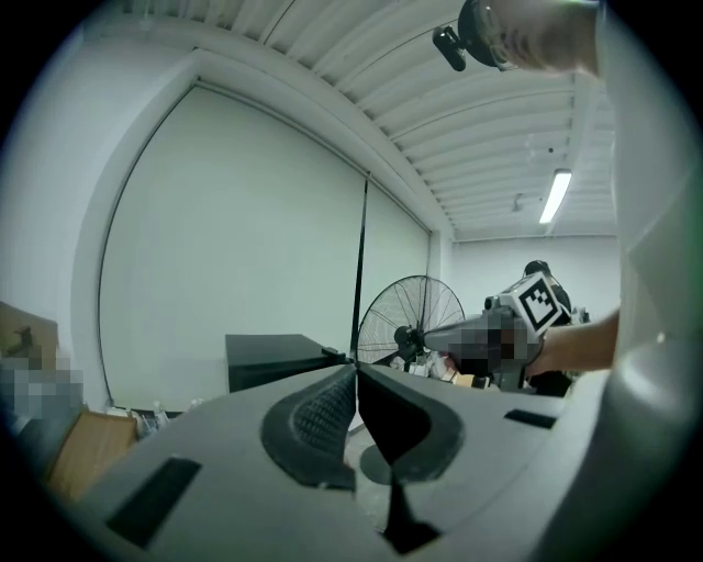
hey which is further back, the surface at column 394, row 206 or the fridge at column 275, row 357 surface at column 394, row 206
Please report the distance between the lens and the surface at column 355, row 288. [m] 1.483
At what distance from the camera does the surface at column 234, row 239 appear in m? 0.819
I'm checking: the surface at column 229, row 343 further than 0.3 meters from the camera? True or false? true
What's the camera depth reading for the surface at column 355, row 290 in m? 1.479
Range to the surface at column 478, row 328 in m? 0.183
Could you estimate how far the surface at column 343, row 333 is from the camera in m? 1.377
